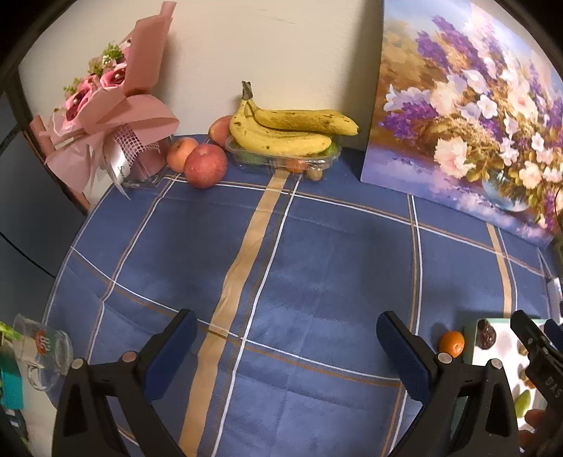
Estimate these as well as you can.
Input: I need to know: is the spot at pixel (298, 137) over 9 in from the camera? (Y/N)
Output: Y
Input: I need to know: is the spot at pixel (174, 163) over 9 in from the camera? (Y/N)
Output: Y
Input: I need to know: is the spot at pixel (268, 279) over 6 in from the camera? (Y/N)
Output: Y
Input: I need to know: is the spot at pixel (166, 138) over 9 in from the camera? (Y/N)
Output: Y
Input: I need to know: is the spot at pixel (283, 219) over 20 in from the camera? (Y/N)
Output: N
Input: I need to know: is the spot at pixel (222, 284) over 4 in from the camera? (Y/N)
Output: Y
